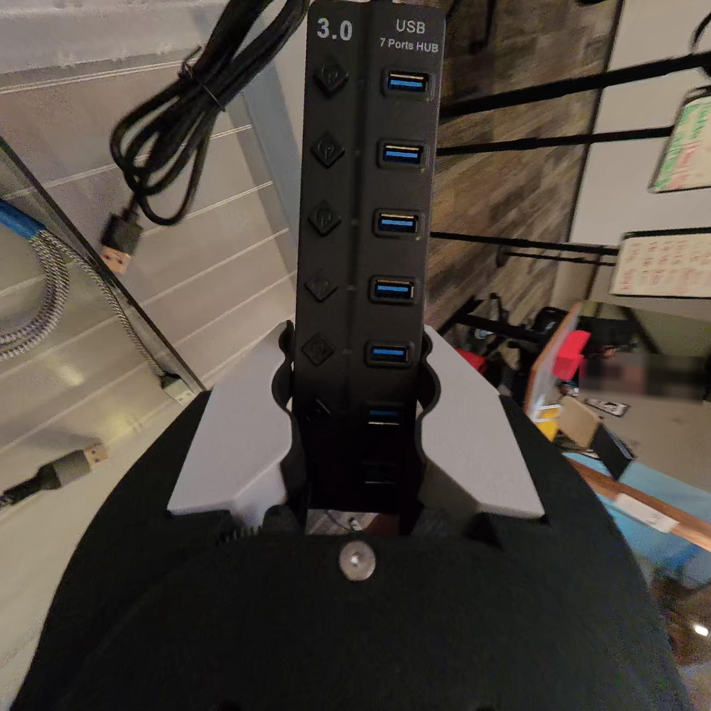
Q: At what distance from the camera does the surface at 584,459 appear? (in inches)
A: 150.7 in.
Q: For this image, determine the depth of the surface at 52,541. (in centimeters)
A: 19.9 cm.
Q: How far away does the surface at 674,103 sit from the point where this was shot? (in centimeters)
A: 257.6 cm.
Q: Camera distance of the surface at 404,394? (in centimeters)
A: 10.7 cm.
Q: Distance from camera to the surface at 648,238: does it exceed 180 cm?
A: No.
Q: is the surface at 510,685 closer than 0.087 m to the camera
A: Yes.
